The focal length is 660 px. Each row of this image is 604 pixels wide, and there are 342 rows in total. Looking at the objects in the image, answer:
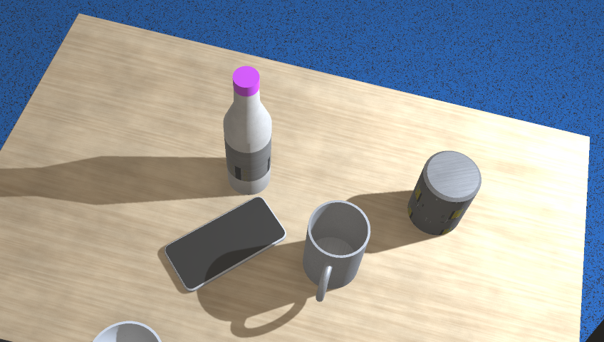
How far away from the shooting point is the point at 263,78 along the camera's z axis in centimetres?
102.5

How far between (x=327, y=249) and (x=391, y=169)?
0.158 meters

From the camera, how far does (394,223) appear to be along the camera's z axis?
917 millimetres

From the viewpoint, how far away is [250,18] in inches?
82.23

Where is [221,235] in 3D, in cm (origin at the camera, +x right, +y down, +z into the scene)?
(-10.7, 8.6, 88.5)

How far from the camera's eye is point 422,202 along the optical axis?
0.858 metres

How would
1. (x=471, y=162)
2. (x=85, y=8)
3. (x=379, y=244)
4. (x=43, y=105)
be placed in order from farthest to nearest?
1. (x=85, y=8)
2. (x=43, y=105)
3. (x=379, y=244)
4. (x=471, y=162)

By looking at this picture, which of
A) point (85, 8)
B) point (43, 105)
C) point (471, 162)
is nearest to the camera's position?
point (471, 162)

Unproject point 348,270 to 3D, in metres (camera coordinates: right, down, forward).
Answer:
(0.057, 0.122, 0.816)

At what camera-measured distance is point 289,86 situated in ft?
3.346

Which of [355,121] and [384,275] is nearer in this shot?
[384,275]

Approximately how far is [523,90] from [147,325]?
5.085 feet

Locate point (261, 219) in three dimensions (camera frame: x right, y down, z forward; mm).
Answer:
(-55, 65, 900)

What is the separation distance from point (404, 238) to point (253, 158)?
0.238 metres

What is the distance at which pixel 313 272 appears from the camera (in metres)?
0.842

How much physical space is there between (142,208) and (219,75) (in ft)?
0.808

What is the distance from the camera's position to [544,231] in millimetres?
923

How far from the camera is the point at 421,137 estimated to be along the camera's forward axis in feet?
3.240

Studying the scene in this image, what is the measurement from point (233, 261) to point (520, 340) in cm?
38.1

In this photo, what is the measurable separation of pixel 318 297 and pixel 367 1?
1539 millimetres

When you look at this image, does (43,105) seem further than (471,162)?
Yes

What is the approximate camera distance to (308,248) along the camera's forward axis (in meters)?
0.805

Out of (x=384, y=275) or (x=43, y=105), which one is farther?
(x=43, y=105)
